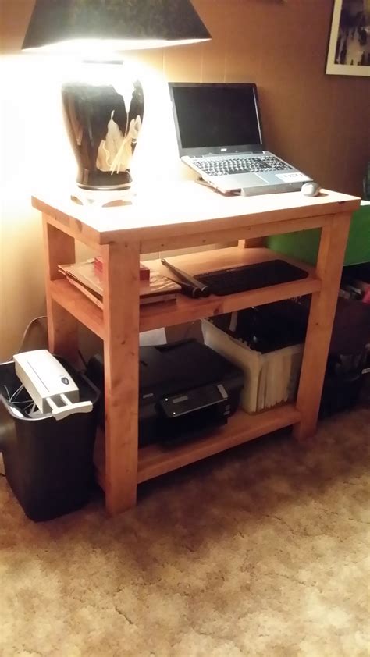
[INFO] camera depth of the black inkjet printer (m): 2.47
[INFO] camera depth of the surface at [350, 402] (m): 2.92
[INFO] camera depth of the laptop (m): 2.73
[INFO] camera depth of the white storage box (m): 2.64
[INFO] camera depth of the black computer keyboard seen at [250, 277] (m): 2.53
